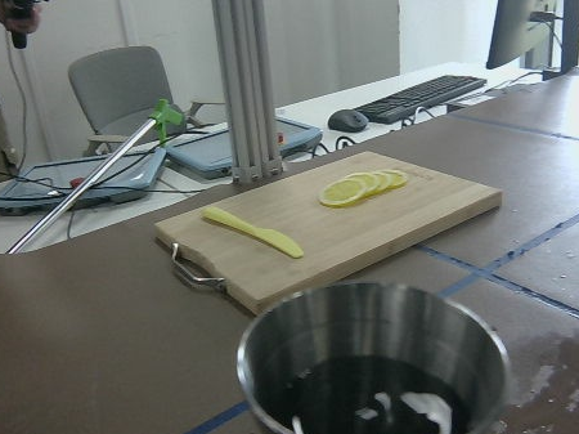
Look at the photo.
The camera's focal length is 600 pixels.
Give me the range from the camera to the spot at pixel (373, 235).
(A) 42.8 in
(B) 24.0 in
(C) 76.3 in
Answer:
B
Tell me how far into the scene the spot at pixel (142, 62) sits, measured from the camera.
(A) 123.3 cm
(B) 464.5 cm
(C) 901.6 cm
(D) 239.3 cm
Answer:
D
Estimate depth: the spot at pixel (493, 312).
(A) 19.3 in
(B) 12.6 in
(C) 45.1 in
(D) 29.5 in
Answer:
A
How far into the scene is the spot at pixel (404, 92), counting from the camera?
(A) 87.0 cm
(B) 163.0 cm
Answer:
B
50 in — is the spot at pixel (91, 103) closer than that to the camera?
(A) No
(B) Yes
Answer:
A
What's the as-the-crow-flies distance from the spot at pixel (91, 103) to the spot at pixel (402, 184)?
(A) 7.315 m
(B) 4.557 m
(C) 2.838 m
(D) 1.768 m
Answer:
D
